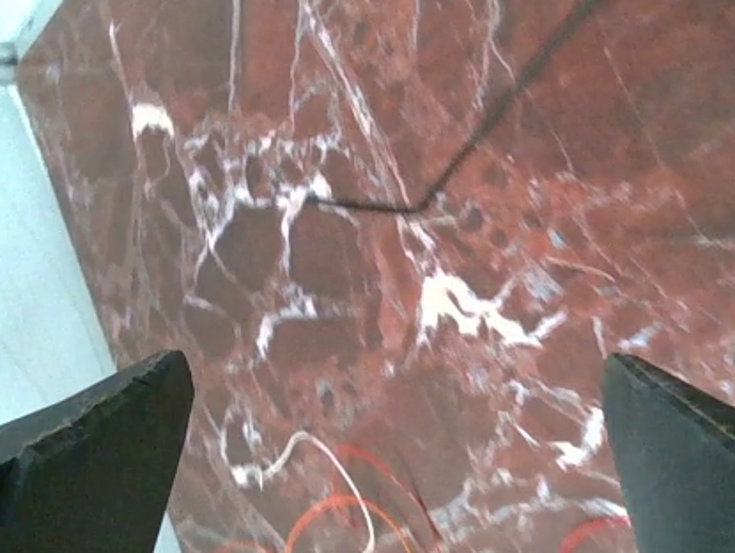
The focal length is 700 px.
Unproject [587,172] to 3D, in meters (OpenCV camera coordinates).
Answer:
(0.087, -0.041, 0.270)

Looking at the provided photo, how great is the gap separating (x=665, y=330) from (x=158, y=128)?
1.258 ft

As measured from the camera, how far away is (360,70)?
1.133ft

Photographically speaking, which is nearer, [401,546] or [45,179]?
[401,546]

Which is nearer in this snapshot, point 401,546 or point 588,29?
point 588,29

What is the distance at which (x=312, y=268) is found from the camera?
0.420 m

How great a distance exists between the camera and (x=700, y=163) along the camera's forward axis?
0.237 metres

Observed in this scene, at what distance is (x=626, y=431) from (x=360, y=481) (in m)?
0.333

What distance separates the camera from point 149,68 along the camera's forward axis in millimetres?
492

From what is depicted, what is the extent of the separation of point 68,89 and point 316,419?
1.195 feet

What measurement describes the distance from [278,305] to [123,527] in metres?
0.343

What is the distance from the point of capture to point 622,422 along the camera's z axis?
13.6cm

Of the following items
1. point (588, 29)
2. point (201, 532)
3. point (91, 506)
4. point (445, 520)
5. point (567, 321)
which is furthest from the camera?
point (201, 532)

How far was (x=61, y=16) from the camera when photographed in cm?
57.3

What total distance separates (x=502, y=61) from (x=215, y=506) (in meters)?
0.489

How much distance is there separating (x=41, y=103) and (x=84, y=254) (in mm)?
144

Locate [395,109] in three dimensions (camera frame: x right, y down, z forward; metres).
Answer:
(0.014, -0.080, 0.335)

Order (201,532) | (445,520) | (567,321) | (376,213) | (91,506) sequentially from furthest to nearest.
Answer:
(201,532) → (445,520) → (376,213) → (567,321) → (91,506)

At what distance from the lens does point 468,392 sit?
1.153ft

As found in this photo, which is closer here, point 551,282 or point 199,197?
point 551,282

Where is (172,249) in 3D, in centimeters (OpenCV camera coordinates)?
(-15.0, -2.1, 54.6)

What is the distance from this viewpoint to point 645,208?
0.841 ft

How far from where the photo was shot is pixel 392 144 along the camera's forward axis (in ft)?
1.125
